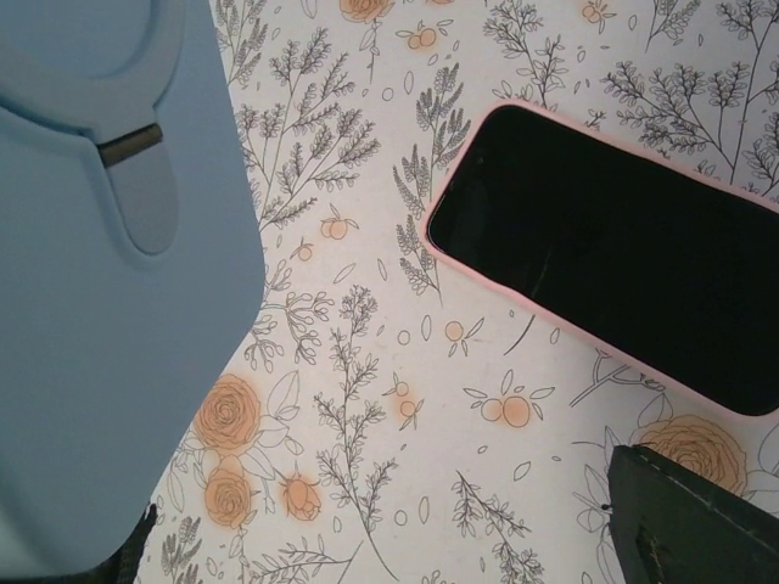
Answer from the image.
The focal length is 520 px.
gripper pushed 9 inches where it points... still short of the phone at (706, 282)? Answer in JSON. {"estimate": false}
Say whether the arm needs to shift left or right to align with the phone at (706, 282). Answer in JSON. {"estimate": "right"}
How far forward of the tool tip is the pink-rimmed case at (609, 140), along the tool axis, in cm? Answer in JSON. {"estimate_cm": 15.3}
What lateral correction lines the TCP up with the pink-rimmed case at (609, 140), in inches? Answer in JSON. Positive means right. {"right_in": 3.6}
